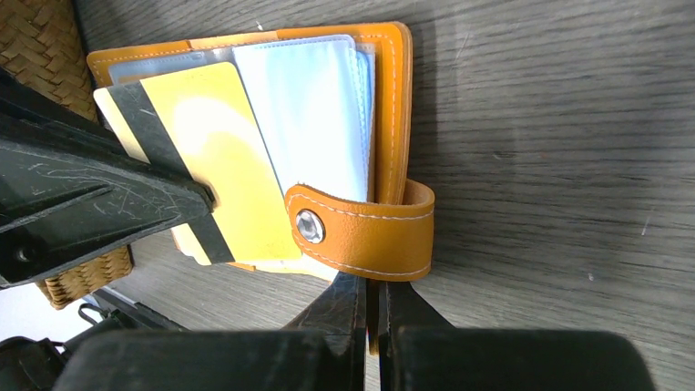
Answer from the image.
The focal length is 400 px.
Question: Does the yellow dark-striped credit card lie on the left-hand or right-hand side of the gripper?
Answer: Left.

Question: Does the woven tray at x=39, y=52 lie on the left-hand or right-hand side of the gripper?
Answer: Left.

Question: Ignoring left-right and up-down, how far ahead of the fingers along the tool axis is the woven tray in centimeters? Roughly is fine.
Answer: 11 cm.

